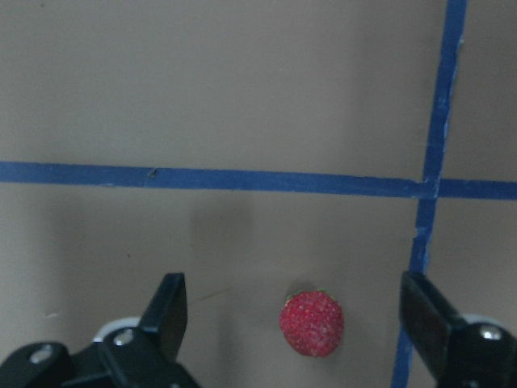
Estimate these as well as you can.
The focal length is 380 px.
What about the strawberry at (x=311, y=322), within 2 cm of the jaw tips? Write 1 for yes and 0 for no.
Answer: 0
